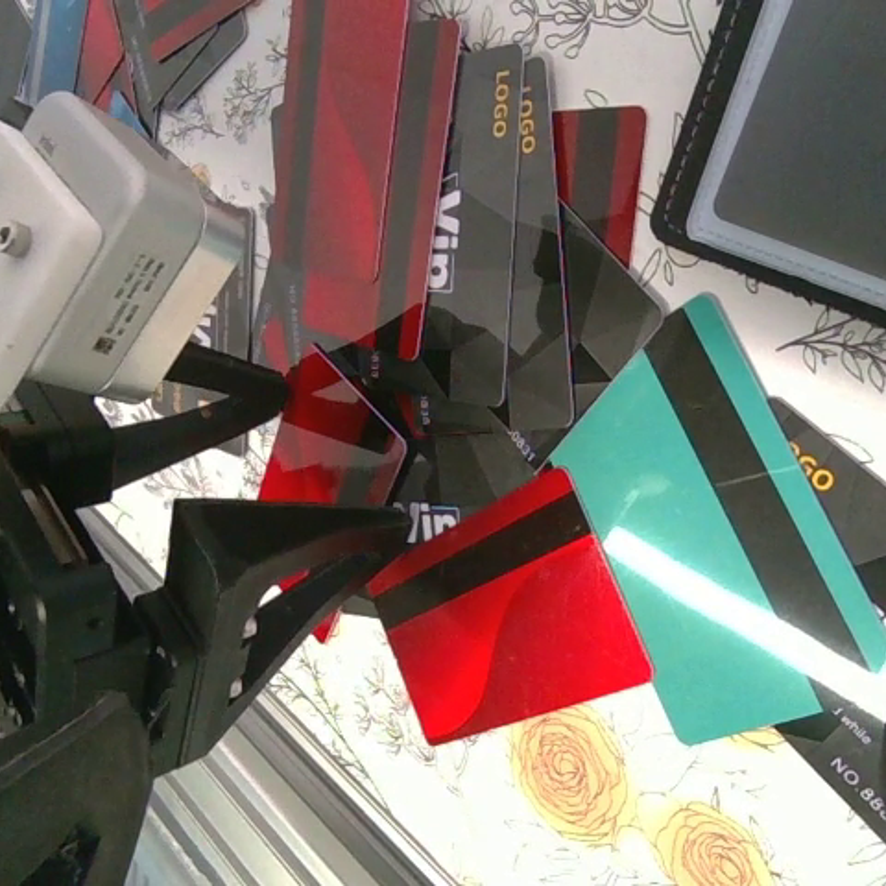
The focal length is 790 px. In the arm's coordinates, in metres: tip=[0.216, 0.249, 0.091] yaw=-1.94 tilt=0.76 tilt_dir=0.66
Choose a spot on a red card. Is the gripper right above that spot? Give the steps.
Red card: pixel (512, 602)
Where the gripper would land: (787, 590)
Offset right in the picture ≈ -0.072 m
Offset up in the picture ≈ -0.014 m
Picture right, in the arm's axes = (cos(yaw), sin(yaw)) = (cos(-1.94), sin(-1.94)) = (-0.361, -0.933)
Picture up, in the arm's axes = (-sin(yaw), cos(yaw)) = (0.933, -0.361)
Move = offset right · picture right + offset up · picture up = -0.072 · (-0.361, -0.933) + (-0.014) · (0.933, -0.361) = (0.013, 0.072) m
Goal = tip + move = (0.216, 0.249) + (0.013, 0.072) = (0.229, 0.321) m
Distance to move = √(0.013² + 0.072²) = 0.073 m
Lined up (within 0.02 m)? 0.073 ≥ 0.02, so no
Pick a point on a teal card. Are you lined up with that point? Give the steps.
Teal card: pixel (724, 526)
Where the gripper would land: (787, 590)
Offset right in the picture ≈ -0.013 m
Offset up in the picture ≈ 0.012 m
Picture right, in the arm's axes = (cos(yaw), sin(yaw)) = (cos(-1.94), sin(-1.94)) = (-0.361, -0.933)
Picture up, in the arm's axes = (-sin(yaw), cos(yaw)) = (0.933, -0.361)
Move = offset right · picture right + offset up · picture up = -0.013 · (-0.361, -0.933) + 0.012 · (0.933, -0.361) = (0.016, 0.008) m
Goal = tip + move = (0.216, 0.249) + (0.016, 0.008) = (0.232, 0.257) m
Distance to move = √(0.016² + 0.008²) = 0.018 m
Lined up (within 0.02 m)? 0.018 < 0.02, so yes
